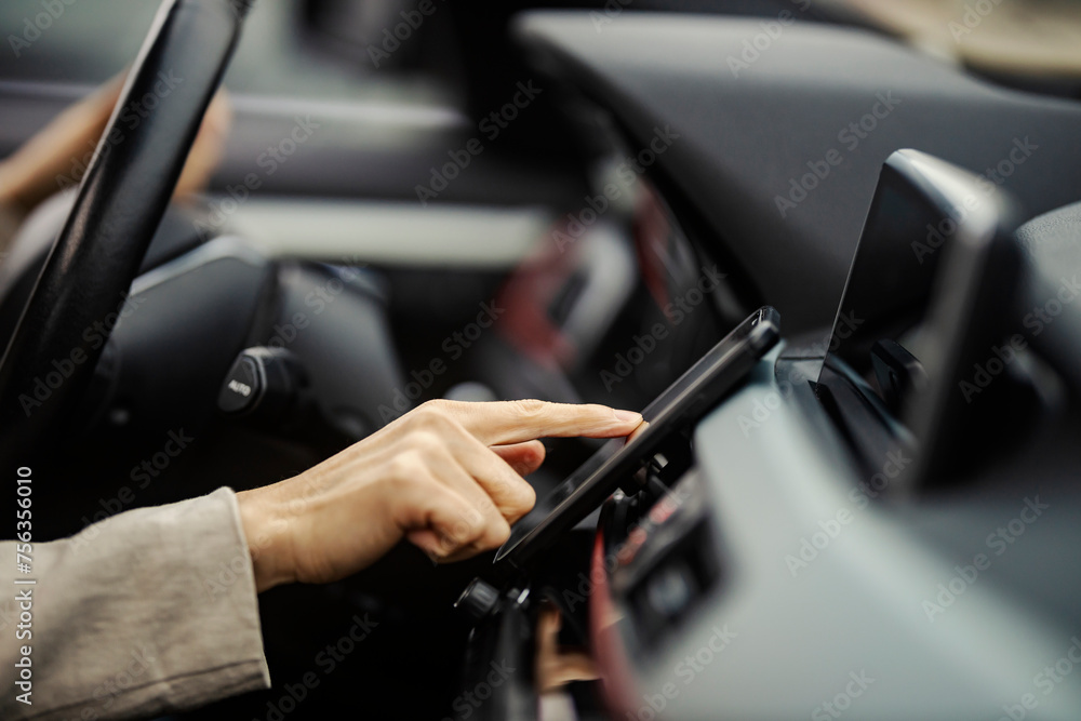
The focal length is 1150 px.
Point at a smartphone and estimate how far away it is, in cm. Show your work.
Location: (644, 438)
Edge pixels: (497, 563), (778, 317)
Size in pixels = √((778 − 497)² + (563 − 317)²) = 373 px
True size ≈ 15.6 cm
Distance = focal length × true size ÷ size in pixels = 1150 × 15.6 ÷ 373 = 48.1 cm
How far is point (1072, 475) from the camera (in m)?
0.420
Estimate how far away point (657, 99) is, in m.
0.683
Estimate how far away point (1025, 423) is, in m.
0.434
